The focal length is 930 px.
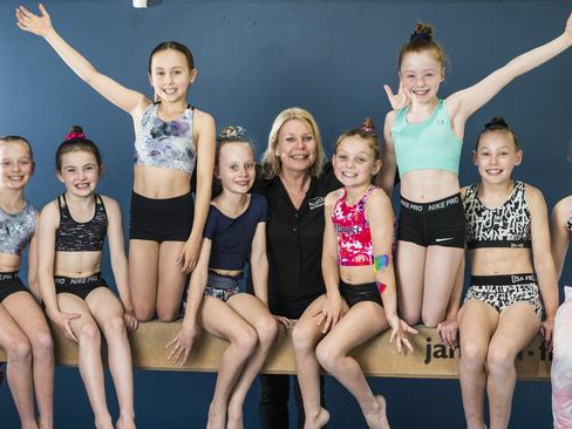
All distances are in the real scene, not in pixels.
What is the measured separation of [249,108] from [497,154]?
2008 millimetres

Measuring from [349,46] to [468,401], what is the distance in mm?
2446

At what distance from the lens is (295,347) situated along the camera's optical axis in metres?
3.84

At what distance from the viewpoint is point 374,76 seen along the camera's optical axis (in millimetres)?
5386

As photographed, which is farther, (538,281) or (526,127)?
(526,127)

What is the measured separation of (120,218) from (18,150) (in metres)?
0.55

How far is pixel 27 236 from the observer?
4265 mm

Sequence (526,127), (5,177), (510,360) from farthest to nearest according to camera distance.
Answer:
(526,127)
(5,177)
(510,360)

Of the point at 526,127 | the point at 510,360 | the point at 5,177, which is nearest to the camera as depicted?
the point at 510,360

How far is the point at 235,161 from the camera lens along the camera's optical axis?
13.6 ft

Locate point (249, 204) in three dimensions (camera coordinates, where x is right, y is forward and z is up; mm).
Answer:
(-166, 4180, 45)

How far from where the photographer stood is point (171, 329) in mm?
4081

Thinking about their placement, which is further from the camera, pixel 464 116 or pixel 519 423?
pixel 519 423

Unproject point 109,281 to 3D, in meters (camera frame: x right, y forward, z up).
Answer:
(-1.09, 5.76, -0.42)

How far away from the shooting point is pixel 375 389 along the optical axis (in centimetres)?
565

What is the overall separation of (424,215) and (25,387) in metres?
1.85

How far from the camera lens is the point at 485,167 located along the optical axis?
12.8 ft

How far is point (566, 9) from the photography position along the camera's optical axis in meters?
5.27

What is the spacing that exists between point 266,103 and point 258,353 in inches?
78.5

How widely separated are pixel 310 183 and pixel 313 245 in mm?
298

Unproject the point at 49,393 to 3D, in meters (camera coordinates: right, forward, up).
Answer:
(-1.01, 4.00, -0.77)

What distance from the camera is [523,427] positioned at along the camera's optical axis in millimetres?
5595

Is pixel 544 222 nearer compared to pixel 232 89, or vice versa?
pixel 544 222
